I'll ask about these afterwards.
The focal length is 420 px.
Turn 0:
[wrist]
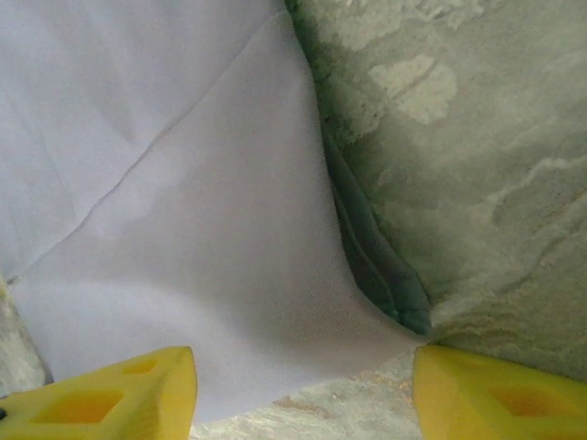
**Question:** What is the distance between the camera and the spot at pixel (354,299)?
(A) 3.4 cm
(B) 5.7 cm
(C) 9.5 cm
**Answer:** C

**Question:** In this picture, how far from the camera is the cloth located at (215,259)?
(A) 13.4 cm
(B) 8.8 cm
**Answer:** A

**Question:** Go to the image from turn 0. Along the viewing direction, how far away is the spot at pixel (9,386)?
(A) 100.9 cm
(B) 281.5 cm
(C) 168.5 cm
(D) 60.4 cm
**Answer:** D

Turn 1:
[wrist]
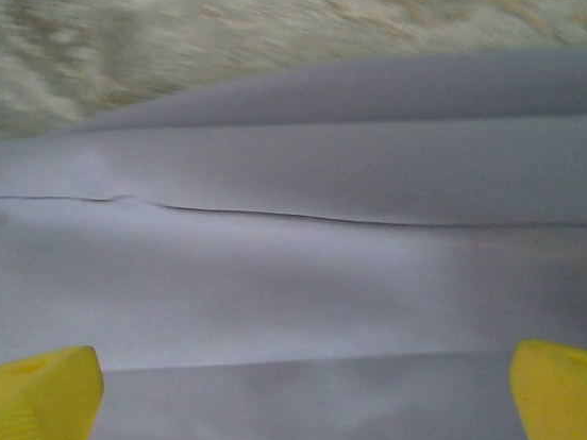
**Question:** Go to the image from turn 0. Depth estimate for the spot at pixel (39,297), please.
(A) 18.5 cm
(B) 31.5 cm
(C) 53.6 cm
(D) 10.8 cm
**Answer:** B

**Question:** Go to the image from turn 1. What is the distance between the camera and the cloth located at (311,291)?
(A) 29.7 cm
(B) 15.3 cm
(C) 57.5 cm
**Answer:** B

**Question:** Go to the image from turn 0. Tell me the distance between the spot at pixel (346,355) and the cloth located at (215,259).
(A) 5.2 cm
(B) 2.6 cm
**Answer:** A

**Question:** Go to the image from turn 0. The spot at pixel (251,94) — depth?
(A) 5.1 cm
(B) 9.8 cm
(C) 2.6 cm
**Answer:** B

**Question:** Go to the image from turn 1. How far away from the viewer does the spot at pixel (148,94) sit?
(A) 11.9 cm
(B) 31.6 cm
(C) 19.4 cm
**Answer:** C

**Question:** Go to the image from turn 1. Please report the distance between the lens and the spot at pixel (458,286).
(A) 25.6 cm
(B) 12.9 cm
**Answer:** B

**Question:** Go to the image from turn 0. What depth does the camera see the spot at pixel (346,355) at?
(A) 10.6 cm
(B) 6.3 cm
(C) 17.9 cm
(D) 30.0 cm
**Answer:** A

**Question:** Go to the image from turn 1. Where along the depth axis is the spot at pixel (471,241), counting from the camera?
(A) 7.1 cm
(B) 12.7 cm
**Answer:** B

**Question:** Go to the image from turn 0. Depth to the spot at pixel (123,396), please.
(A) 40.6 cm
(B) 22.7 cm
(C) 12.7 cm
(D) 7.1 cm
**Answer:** D

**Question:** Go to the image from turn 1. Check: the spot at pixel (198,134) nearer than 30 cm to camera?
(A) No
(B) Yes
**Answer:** B

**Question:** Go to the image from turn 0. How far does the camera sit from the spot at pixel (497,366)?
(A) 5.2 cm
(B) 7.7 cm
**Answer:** B

